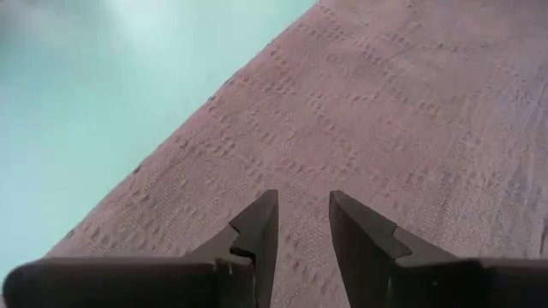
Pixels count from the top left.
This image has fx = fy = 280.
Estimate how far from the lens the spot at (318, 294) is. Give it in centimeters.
about 13.2 cm
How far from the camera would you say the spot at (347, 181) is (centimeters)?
about 16.2 cm
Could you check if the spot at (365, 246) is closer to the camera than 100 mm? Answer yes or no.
yes
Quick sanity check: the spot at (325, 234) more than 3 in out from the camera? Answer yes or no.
yes
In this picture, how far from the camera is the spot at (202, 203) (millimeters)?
about 153 mm
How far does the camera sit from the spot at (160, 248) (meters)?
about 0.142 m
